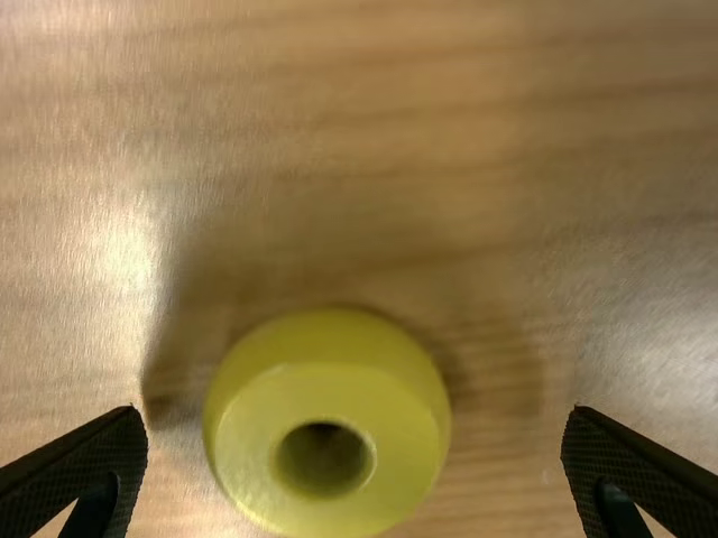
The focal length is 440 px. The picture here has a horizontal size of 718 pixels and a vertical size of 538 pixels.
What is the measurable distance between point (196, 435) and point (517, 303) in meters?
0.08

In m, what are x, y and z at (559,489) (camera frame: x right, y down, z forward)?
(0.053, 0.056, 0.111)

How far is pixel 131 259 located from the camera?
8.8cm

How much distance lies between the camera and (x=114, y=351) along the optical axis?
9.6 centimetres

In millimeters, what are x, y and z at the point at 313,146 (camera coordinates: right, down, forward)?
(-7, -23, 82)

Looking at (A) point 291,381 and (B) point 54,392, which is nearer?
(A) point 291,381

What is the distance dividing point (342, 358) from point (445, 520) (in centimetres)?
7.0

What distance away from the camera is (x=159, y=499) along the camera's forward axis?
11.0cm

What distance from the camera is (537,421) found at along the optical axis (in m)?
0.10

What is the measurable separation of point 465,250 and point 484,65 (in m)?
0.04

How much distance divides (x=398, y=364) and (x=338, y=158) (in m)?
0.04

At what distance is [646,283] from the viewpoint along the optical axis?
92 mm

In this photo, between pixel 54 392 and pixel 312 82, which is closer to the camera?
pixel 312 82

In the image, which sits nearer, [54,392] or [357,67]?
[357,67]

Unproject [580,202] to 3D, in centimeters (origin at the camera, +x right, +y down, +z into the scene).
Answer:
(4.5, -1.4, 8.6)

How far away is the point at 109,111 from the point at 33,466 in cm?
6.1

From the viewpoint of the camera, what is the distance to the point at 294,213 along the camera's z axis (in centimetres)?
8.6

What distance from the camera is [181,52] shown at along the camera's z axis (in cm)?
7.6

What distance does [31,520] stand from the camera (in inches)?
2.50

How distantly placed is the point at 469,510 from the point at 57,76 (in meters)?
0.13

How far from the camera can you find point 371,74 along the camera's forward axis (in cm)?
7.7
